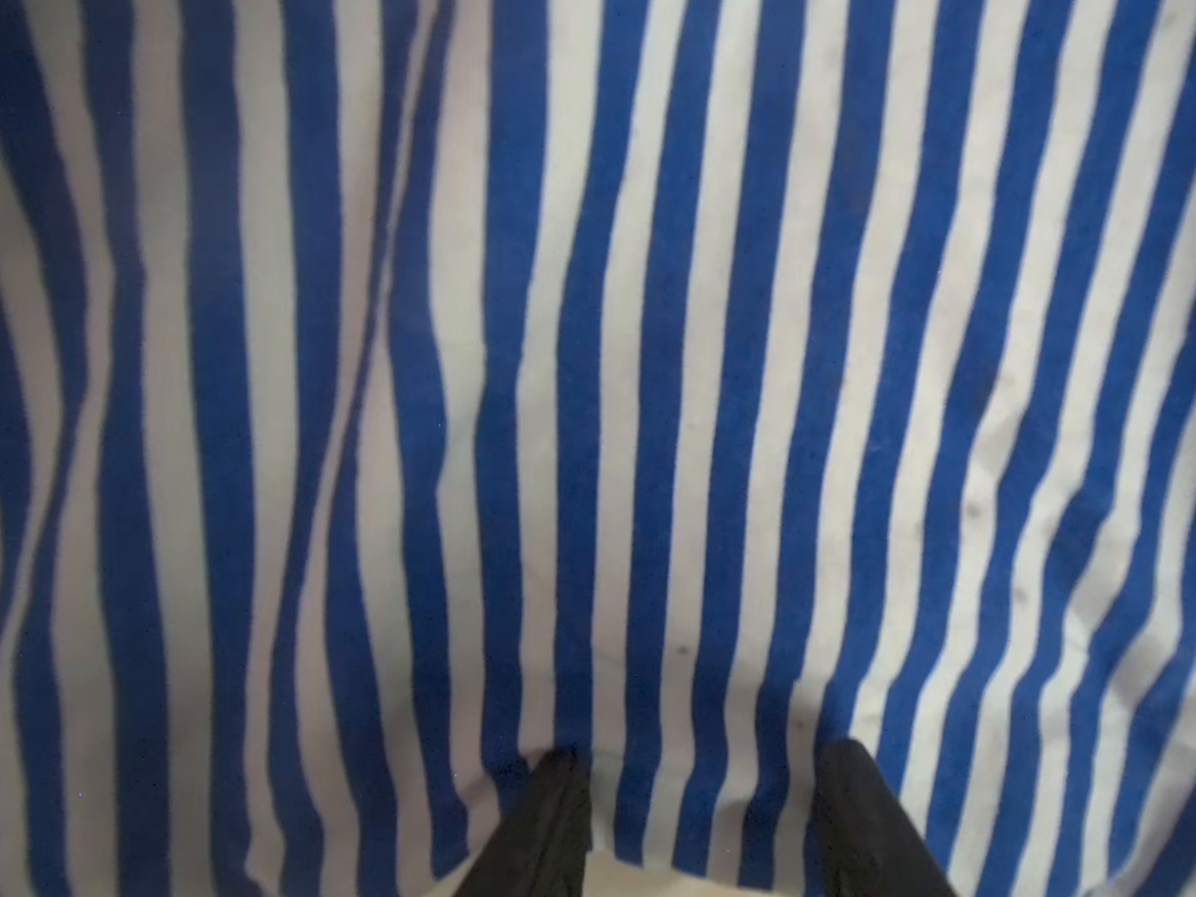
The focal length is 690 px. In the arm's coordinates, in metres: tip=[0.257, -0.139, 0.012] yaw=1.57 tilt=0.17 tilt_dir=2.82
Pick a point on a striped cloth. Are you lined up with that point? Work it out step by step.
Striped cloth: pixel (691, 295)
Going straight down, the gripper lands at: (692, 793)
Offset right in the picture ~ -0.001 m
Offset up in the picture ~ 0.065 m
Picture right, in the arm's axes = (cos(yaw), sin(yaw)) = (cos(1.57), sin(1.57)) = (0.001, 1.000)
Picture up, in the arm's axes = (-sin(yaw), cos(yaw)) = (-1.000, 0.001)
Move = offset right * picture right + offset up * picture up = -0.001 * (0.001, 1.000) + 0.065 * (-1.000, 0.001) = (-0.065, -0.001) m
Target = tip + move = (0.257, -0.139) + (-0.065, -0.001) = (0.192, -0.140) m
Length of the move = sqrt((-0.065)**2 + (-0.001)**2) = 0.065 m
Lined up (within 0.02 m)? 0.065 >= 0.02, so no
